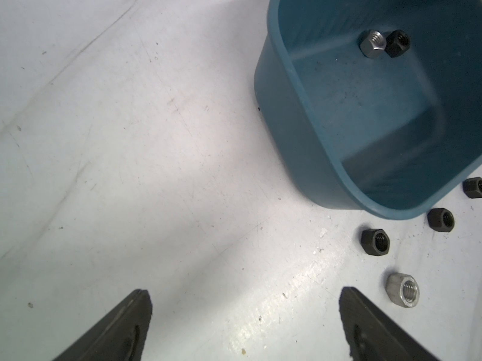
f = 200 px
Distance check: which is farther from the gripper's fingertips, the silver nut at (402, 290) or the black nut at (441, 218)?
The black nut.

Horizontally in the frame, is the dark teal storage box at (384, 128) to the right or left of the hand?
Right.

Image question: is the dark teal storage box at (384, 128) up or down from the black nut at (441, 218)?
Up.

